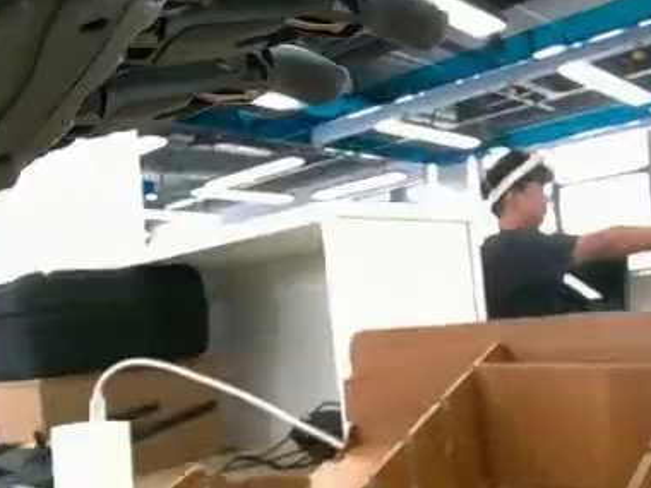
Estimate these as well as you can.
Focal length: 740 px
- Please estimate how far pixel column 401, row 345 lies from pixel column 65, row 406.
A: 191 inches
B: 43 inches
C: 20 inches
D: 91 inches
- C
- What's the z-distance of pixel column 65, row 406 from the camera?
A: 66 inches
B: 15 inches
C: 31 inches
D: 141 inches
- C
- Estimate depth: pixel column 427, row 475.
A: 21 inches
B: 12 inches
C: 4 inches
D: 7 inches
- B
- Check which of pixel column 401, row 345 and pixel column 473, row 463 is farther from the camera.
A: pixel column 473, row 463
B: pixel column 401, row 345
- B
